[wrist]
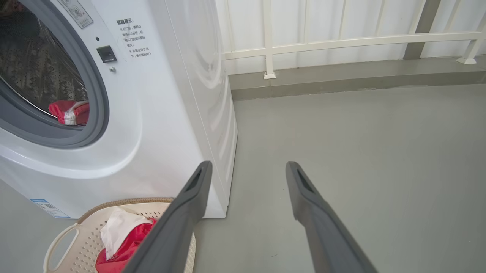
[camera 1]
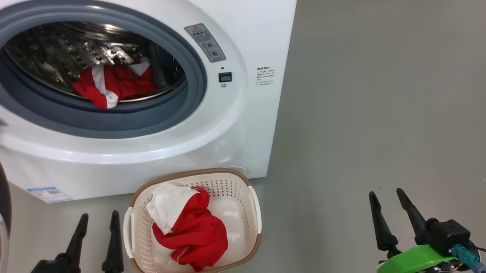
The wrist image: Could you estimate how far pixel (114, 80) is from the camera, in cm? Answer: approximately 29.2 centimeters
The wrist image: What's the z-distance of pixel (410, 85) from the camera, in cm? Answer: approximately 88.4 centimeters
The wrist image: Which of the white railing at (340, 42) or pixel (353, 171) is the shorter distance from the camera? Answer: pixel (353, 171)
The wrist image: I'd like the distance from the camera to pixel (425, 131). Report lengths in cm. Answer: approximately 64.4 centimeters
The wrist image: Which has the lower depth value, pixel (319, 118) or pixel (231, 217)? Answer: pixel (231, 217)
